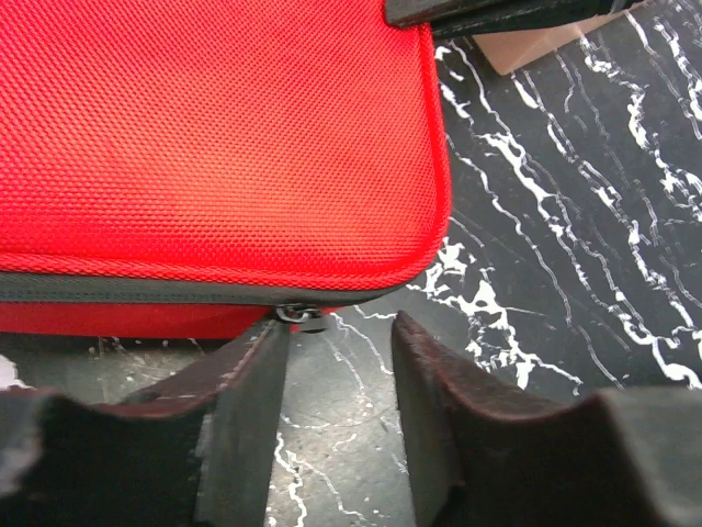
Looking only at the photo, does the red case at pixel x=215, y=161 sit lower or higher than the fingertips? Higher
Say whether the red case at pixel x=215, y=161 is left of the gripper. Yes
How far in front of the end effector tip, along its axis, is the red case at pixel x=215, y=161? 2.1 centimeters
